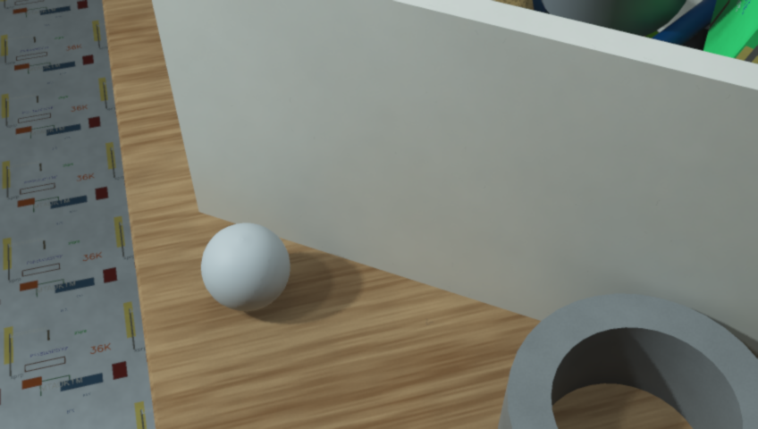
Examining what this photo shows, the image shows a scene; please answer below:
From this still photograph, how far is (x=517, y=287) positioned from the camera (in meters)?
0.444

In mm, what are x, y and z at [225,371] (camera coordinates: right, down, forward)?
(-72, 74, 438)

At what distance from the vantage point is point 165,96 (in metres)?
0.559

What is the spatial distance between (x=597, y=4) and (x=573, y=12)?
0.020 meters

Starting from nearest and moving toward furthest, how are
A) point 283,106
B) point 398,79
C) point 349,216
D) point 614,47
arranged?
point 614,47
point 398,79
point 283,106
point 349,216

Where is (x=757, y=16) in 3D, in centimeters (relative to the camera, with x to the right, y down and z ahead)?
(14.9, -7.8, 36.5)

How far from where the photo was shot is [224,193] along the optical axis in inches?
18.85

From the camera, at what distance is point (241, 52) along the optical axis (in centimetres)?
39.7

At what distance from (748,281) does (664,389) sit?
70mm

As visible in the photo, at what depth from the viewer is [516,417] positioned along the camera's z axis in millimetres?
370

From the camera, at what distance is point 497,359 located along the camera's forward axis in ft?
1.451

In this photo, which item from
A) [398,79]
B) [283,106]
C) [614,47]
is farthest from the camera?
[283,106]

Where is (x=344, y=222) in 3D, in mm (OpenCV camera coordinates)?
(-17, 4, 459)

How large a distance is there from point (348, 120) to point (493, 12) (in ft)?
0.294

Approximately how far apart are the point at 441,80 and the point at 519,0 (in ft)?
0.379

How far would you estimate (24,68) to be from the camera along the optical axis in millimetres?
1751

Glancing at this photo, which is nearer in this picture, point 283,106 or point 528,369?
point 528,369

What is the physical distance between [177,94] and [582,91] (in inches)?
7.59

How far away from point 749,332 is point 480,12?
7.42 inches

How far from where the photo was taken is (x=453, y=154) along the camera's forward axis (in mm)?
393

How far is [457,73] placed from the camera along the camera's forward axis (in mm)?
360

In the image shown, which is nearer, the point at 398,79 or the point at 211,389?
the point at 398,79
